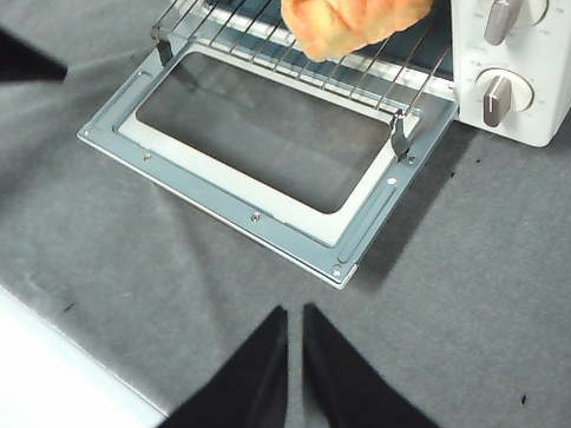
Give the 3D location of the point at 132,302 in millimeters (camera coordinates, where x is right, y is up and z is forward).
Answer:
(-123, -71, 434)

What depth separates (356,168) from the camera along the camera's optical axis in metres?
0.43

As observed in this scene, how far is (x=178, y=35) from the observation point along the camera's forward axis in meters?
0.52

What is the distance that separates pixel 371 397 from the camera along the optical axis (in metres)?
0.08

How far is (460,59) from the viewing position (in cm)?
33.6

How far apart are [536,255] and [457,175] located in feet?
0.27

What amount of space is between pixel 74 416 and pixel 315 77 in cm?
32.4

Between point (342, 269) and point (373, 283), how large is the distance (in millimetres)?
36

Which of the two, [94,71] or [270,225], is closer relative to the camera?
[270,225]

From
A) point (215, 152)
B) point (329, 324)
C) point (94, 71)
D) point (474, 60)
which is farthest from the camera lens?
point (94, 71)

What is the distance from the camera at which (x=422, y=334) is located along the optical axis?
36.0 cm

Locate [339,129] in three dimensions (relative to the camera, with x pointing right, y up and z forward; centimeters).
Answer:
(4.7, 7.4, 45.8)

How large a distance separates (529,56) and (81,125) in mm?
428

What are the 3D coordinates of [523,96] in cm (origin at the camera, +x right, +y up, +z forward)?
(14.8, 7.3, 32.8)

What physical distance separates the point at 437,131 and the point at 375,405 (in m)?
0.35

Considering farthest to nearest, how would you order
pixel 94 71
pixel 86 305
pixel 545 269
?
1. pixel 94 71
2. pixel 86 305
3. pixel 545 269

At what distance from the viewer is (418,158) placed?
39.3 cm

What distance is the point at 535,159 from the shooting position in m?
0.39

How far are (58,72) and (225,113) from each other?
6.29 inches

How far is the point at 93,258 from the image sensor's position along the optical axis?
0.47m

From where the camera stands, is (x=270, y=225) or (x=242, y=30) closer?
(x=270, y=225)

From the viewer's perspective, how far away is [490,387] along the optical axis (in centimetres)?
33.4

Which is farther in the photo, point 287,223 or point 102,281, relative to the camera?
point 102,281
